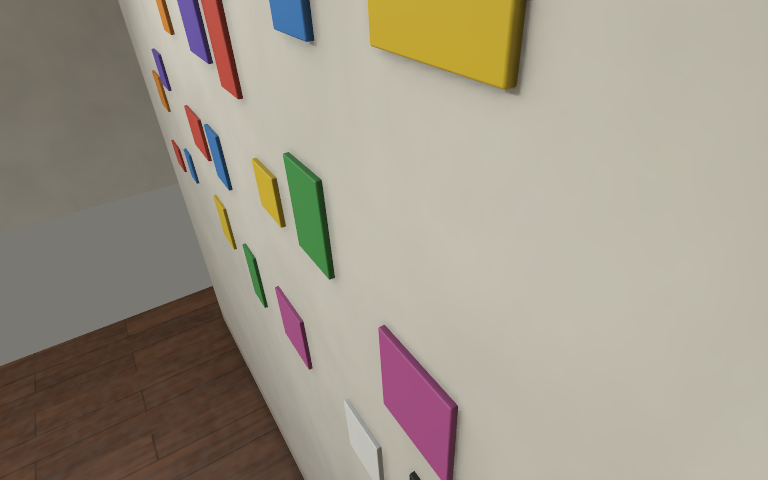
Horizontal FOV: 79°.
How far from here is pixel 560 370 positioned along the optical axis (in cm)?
26.9

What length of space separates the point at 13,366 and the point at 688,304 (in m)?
2.84

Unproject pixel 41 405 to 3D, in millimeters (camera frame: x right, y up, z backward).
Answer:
(-1492, -721, -2034)

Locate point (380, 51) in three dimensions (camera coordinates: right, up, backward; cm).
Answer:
(-0.2, 12.8, -31.6)

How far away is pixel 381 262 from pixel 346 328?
0.20 metres

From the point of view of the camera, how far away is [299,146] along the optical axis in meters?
0.52

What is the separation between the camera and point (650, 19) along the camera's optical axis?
0.536 ft

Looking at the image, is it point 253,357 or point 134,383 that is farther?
point 134,383

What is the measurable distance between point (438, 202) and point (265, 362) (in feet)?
4.35

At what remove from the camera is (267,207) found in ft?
2.35

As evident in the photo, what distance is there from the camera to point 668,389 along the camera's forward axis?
210 mm

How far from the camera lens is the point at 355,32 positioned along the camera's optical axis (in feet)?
1.10

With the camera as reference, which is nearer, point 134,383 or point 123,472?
point 123,472

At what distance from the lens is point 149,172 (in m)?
3.58

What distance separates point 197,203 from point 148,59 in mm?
474

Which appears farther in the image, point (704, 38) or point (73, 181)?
point (73, 181)

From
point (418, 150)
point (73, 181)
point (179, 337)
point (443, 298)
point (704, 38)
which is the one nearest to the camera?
point (704, 38)

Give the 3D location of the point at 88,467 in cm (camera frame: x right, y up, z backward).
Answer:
(-113.2, -87.2, -178.9)

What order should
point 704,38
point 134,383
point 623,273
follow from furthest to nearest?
point 134,383 → point 623,273 → point 704,38

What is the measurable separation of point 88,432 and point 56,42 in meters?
2.41

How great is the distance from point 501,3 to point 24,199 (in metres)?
3.94

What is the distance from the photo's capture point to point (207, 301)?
2.55 m

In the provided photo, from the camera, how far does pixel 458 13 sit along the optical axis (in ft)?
0.76
